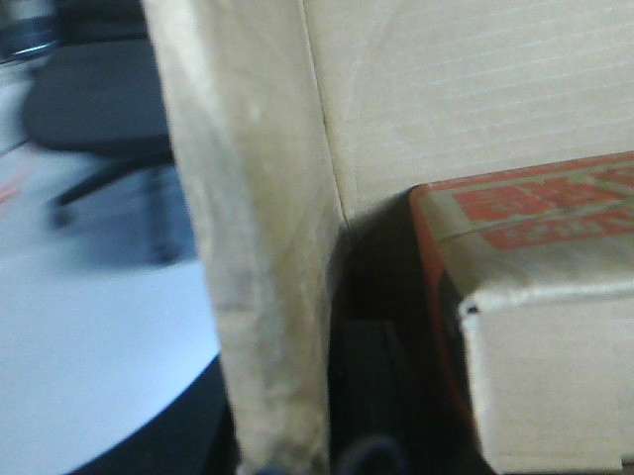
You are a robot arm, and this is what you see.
The distance from the camera to the spot at pixel <587, 229> comes out to 12 centimeters.
The distance from the camera to the spot at pixel <457, 446> comes out to 6 centimeters.
The distance from the camera to the spot at pixel <411, 125> comes out to 21 centimeters.
The distance from the camera to the spot at pixel <204, 425> comes out to 7 centimeters.
The distance from the camera to the spot at pixel <318, 213> comes out to 13 centimeters.
The distance from the camera to the spot at pixel <235, 298> comes out to 6 centimeters.
From the lens, the spot at pixel <304, 292> is about 8 centimeters away.
Between the spot at pixel <304, 292> and the spot at pixel <318, 213>, the distance is 5 centimeters.
